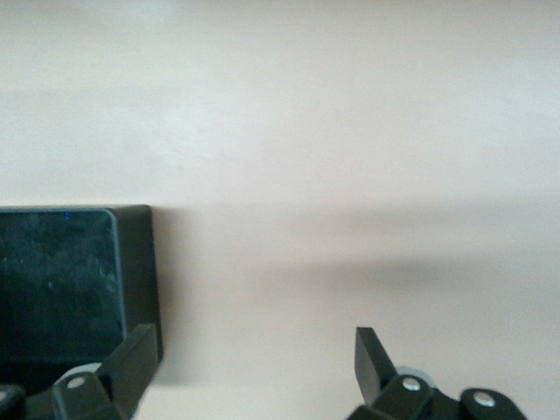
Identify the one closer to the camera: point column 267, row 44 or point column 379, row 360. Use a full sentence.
Looking at point column 267, row 44 and point column 379, row 360, what sits nearer the lens is point column 379, row 360.
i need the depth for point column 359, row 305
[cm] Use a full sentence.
The depth of point column 359, row 305 is 43.3 cm.
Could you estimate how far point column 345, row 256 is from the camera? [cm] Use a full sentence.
The image puts point column 345, row 256 at a depth of 42.5 cm.
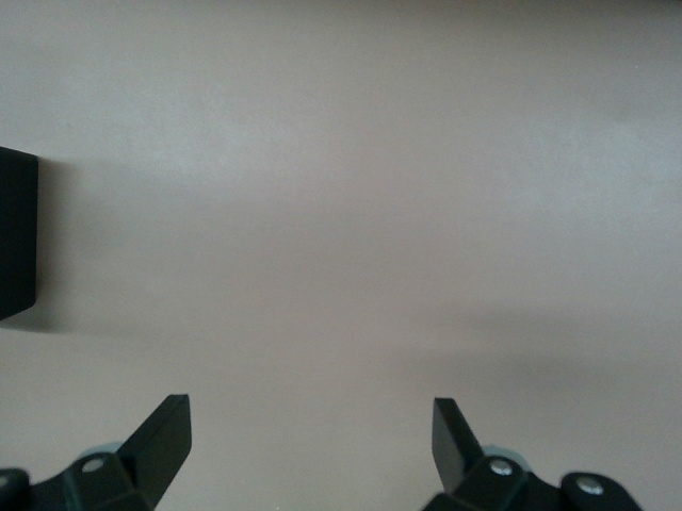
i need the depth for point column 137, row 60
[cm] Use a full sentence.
The depth of point column 137, row 60 is 54.9 cm.
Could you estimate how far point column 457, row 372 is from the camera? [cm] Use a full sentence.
The image puts point column 457, row 372 at a depth of 59.7 cm.
